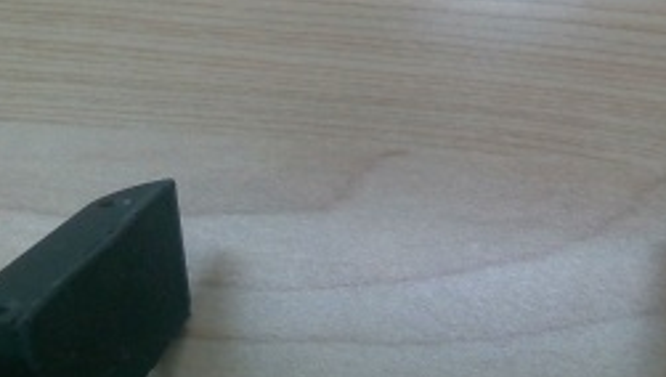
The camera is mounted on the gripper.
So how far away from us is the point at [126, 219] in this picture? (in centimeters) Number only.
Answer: 7.5
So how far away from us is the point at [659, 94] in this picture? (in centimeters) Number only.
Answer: 10.9
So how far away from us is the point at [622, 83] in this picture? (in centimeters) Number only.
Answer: 11.2
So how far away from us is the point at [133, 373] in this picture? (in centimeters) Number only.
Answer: 7.6
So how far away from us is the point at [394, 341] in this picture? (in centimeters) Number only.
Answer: 9.6
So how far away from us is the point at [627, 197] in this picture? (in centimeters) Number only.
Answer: 10.1
